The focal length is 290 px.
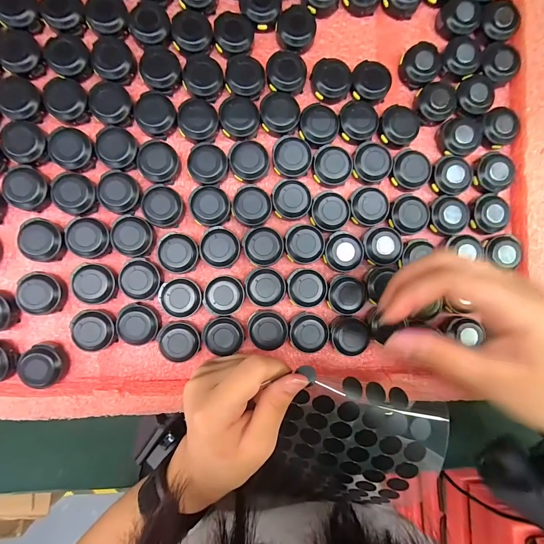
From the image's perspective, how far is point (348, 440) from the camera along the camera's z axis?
0.605ft

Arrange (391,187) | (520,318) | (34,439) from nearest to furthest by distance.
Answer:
1. (520,318)
2. (391,187)
3. (34,439)

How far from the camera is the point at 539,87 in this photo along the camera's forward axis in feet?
0.709

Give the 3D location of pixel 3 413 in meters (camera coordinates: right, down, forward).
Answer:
(-0.188, 0.099, 0.201)

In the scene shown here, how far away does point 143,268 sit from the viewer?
205mm

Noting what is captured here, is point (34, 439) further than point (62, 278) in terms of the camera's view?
Yes

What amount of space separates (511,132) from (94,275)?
0.328 metres

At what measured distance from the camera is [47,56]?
0.671 ft

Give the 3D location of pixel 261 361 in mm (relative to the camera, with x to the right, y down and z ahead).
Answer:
(-6, 50, 162)

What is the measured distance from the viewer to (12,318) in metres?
0.204

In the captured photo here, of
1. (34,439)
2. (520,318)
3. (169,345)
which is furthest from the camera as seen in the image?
(34,439)

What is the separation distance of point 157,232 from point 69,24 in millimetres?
159

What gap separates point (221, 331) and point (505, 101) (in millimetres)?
289

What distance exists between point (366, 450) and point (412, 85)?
26.8 cm

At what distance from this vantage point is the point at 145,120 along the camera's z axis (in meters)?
0.206

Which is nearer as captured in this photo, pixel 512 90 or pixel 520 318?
pixel 520 318

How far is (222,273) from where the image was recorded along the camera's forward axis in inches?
8.66

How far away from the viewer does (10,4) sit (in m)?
0.201

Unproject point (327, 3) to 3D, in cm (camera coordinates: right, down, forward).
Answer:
(4.2, -20.5, 21.9)

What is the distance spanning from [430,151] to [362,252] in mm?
98

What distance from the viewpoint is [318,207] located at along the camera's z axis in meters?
0.213

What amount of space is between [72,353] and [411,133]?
0.303 m
